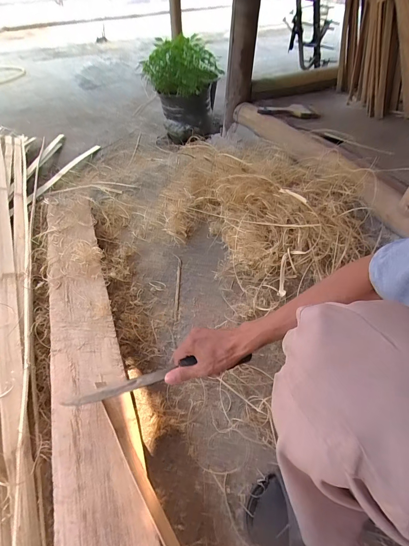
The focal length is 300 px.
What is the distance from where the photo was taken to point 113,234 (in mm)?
907

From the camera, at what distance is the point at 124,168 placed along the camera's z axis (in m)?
1.222

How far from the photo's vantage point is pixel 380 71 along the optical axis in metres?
1.115

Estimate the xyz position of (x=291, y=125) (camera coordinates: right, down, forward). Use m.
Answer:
(0.297, -0.501, 1.018)

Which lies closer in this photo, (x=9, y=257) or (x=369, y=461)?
(x=369, y=461)

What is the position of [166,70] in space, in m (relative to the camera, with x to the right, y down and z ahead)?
(-0.151, -0.808, 1.199)

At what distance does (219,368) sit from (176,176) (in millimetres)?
766

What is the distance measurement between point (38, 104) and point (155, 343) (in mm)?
1730

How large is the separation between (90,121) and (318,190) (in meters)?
1.342

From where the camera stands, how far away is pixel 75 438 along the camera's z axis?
0.461m

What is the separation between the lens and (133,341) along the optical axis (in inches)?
26.26

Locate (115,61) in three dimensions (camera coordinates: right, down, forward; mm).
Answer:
(-688, -1624, 2304)

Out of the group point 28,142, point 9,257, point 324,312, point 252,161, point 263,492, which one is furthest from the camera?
point 28,142

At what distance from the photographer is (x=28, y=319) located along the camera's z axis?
2.102 feet

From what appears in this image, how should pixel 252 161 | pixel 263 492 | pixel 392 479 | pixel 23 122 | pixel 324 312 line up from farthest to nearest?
1. pixel 23 122
2. pixel 252 161
3. pixel 263 492
4. pixel 324 312
5. pixel 392 479

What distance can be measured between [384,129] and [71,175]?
1145 millimetres

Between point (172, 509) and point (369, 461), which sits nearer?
point (369, 461)

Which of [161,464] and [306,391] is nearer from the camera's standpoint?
[306,391]

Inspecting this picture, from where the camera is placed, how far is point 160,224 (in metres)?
0.903

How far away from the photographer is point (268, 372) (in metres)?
0.621

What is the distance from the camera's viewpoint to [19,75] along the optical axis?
219.1 centimetres

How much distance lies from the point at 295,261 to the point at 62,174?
0.941 metres

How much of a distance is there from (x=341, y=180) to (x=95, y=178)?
88.2 centimetres
